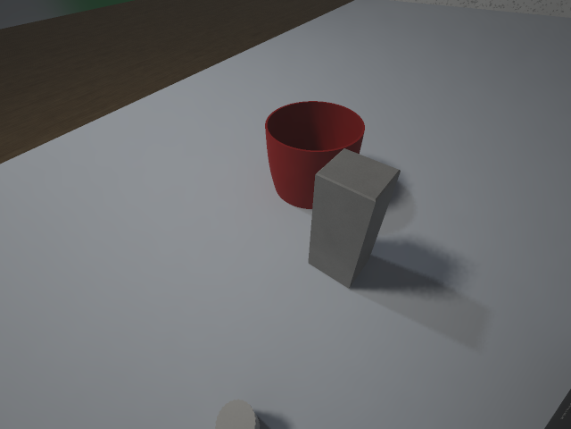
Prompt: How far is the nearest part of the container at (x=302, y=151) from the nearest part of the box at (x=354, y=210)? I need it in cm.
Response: About 3 cm.

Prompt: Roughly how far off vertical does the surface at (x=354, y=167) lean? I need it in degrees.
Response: About 90°.

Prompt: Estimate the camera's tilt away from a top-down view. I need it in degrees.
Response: About 43°.

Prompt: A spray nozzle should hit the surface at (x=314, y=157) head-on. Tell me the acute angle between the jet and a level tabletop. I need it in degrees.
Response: About 0°.

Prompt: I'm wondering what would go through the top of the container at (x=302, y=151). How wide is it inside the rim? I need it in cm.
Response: About 8 cm.

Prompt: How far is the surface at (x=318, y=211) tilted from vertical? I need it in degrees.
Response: About 0°.

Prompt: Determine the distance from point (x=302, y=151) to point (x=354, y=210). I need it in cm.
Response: About 7 cm.

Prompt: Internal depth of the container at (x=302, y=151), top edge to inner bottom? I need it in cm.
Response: About 6 cm.

